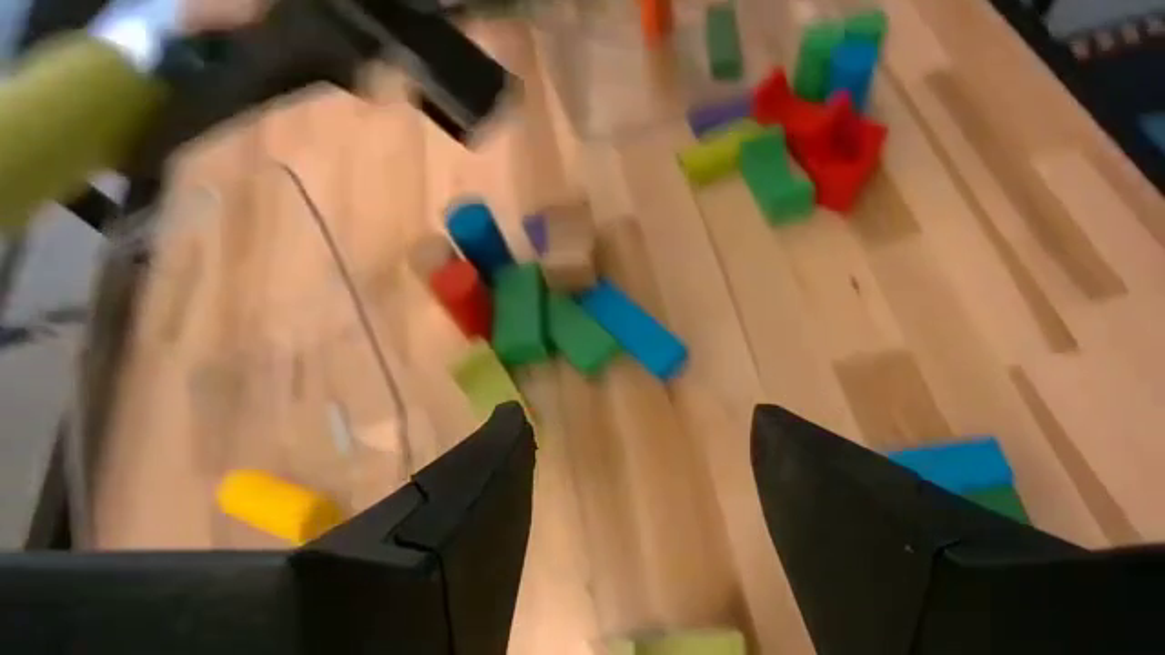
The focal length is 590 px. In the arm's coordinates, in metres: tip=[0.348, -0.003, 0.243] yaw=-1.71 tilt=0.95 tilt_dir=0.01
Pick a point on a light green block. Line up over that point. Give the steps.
Light green block: pixel (710, 157)
Spot straight below the gripper: (705, 620)
Error right in the image ≈ 0.038 m
Error up in the image ≈ 0.298 m
Image right, in the arm's axes = (cos(yaw), sin(yaw)) = (cos(-1.71), sin(-1.71)) = (-0.139, -0.990)
Image up, in the arm's axes = (-sin(yaw), cos(yaw)) = (0.990, -0.139)
Move = error right · image right + error up · image up = 0.038 · (-0.139, -0.990) + 0.298 · (0.990, -0.139) = (0.290, -0.079) m
Goal = tip + move = (0.348, -0.003) + (0.290, -0.079) = (0.638, -0.082) m
Distance to move = √(0.290² + (-0.079)²) = 0.301 m
Lined up before the move (within 0.02 m)? 0.301 ≥ 0.02, so no
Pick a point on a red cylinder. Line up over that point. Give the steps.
Red cylinder: pixel (455, 282)
Spot straight below the gripper: (705, 620)
Error right in the image ≈ -0.125 m
Error up in the image ≈ 0.177 m
Image right, in the arm's axes = (cos(yaw), sin(yaw)) = (cos(-1.71), sin(-1.71)) = (-0.139, -0.990)
Image up, in the arm's axes = (-sin(yaw), cos(yaw)) = (0.990, -0.139)
Move = error right · image right + error up · image up = -0.125 · (-0.139, -0.990) + 0.177 · (0.990, -0.139) = (0.193, 0.099) m
Goal = tip + move = (0.348, -0.003) + (0.193, 0.099) = (0.541, 0.096) m
Distance to move = √(0.193² + 0.099²) = 0.217 m
Lined up before the move (within 0.02 m)? 0.217 ≥ 0.02, so no
